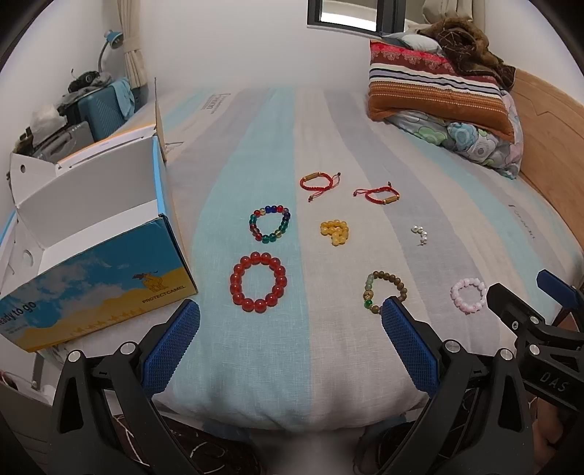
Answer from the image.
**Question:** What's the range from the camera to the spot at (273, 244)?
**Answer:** 11.7 inches

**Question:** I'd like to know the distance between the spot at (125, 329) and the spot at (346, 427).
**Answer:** 10.6 inches

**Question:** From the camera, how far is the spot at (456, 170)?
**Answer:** 21.8 inches

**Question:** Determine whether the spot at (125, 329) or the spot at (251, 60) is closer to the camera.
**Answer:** the spot at (125, 329)

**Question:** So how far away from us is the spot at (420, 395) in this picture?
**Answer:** 6.4 inches

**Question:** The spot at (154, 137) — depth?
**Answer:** 10.9 inches

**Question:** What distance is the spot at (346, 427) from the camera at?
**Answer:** 6.4 inches

